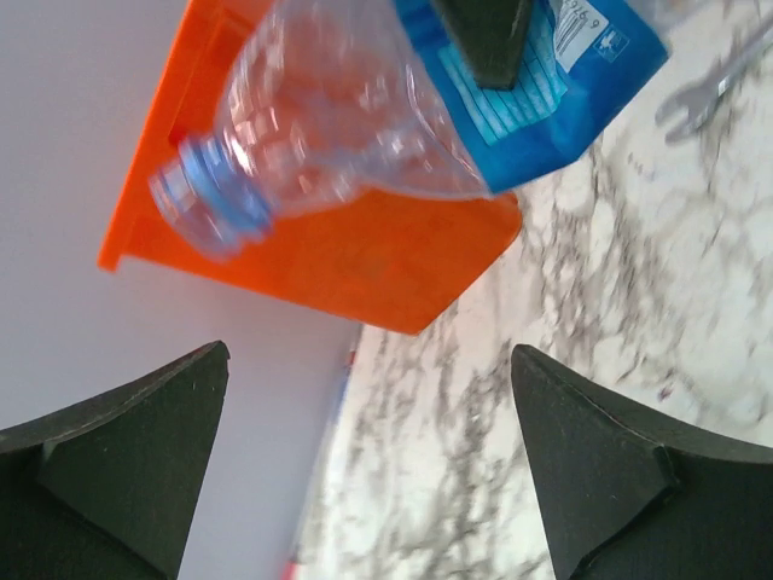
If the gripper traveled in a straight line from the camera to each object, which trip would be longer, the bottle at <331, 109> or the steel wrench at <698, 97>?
the steel wrench
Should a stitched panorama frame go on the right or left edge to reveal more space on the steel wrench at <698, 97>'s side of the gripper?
right
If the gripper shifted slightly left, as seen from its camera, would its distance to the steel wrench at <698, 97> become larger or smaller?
larger
